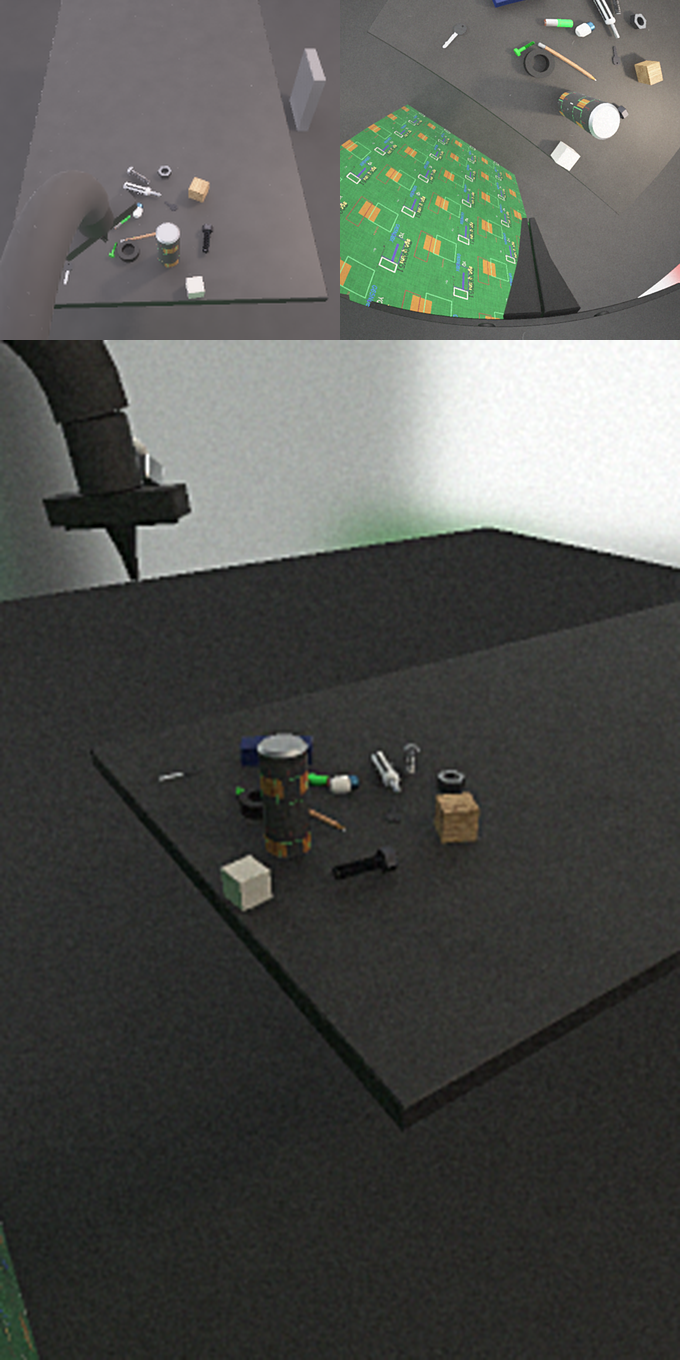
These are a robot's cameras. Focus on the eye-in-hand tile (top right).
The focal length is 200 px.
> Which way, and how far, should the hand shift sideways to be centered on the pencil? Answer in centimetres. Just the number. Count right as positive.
10
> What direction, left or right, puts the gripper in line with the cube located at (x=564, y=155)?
right
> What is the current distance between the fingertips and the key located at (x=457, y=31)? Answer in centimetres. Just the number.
33
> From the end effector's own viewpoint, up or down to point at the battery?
up
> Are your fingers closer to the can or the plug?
can
